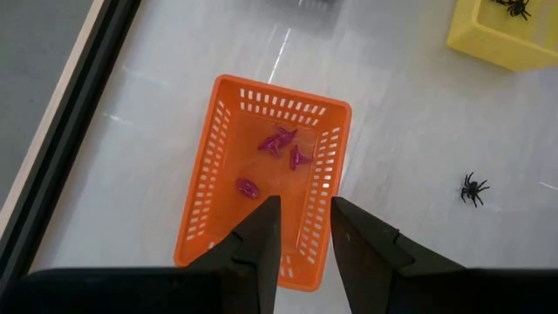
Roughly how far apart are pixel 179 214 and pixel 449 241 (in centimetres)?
27.3

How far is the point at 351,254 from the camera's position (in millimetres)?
83

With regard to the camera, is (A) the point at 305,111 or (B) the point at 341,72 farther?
(B) the point at 341,72

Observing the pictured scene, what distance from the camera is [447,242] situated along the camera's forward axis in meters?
0.288

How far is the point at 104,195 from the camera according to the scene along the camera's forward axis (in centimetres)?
26.4

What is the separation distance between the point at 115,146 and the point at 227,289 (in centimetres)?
27.9

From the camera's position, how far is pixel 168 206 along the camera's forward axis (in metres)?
0.268

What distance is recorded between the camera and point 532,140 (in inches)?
12.01

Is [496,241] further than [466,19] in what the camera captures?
Yes

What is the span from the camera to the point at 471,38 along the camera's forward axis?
27.0 centimetres

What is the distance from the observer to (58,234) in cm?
25.8

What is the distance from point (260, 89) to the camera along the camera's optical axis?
22.9 cm

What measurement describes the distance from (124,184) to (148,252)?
0.224 ft

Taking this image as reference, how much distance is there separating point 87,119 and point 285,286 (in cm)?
23.5

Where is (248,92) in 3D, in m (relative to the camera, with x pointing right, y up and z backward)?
(-0.028, 0.057, -0.238)

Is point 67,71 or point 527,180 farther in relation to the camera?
point 527,180

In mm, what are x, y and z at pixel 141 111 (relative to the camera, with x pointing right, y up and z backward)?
(-136, 48, -273)

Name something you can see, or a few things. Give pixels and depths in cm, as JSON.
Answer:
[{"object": "orange basket", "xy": [270, 174], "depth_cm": 27.4}]
